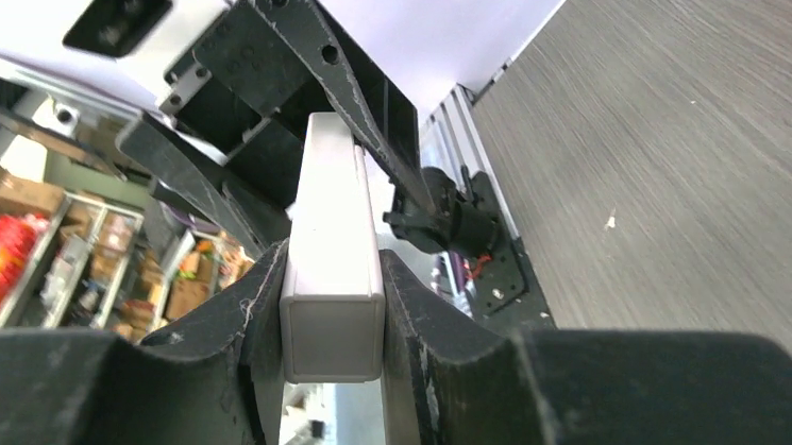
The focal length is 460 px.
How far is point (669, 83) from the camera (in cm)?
43.9
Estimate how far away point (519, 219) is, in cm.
56.2
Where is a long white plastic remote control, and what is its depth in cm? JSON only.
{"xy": [332, 199], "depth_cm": 14.9}
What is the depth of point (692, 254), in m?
0.372
